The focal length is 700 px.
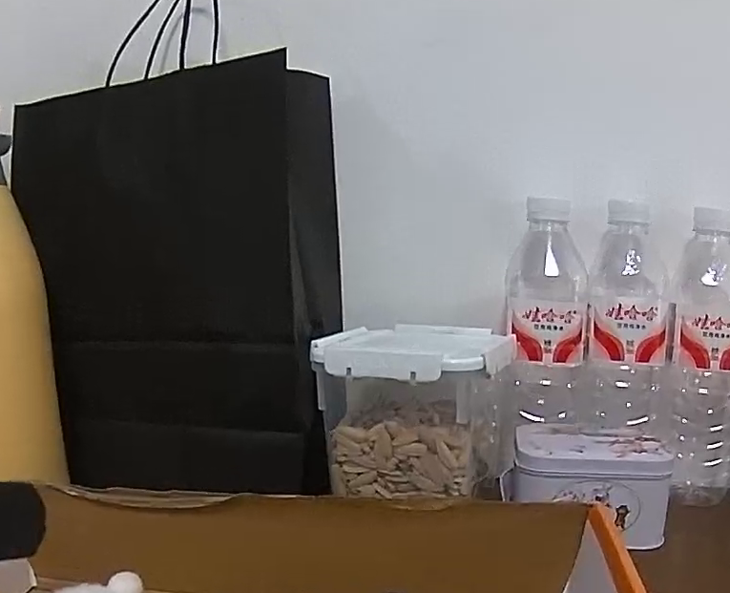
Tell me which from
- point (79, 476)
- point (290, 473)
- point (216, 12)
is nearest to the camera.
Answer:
point (290, 473)

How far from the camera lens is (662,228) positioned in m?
0.528

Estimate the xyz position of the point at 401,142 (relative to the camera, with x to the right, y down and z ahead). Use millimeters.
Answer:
(29, -126, 571)

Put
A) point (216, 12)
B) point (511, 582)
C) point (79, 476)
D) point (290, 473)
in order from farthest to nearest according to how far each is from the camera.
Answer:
point (216, 12), point (79, 476), point (290, 473), point (511, 582)

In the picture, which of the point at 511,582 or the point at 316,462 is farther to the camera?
the point at 316,462

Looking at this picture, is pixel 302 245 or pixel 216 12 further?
pixel 216 12

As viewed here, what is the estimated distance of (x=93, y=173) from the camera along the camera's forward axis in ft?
1.705

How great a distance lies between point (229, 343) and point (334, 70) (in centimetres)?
24.9

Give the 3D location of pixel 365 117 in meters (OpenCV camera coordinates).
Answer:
(0.001, -0.148, 0.575)

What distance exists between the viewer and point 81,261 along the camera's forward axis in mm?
526

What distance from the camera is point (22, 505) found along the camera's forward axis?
5.65 inches

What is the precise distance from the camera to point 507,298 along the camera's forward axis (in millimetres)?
524

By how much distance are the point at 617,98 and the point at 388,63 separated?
184mm

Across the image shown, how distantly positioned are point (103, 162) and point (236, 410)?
0.714 ft

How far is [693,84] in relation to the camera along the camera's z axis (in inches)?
20.28

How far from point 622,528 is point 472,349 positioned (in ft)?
0.500

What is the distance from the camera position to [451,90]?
55.9 centimetres

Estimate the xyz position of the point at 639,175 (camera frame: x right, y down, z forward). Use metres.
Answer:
(0.214, -0.104, 0.532)

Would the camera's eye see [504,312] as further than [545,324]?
Yes

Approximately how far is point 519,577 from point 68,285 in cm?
40.2

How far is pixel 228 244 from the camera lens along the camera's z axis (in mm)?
486

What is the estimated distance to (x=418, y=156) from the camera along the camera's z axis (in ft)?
1.867

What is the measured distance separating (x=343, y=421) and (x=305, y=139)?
200mm
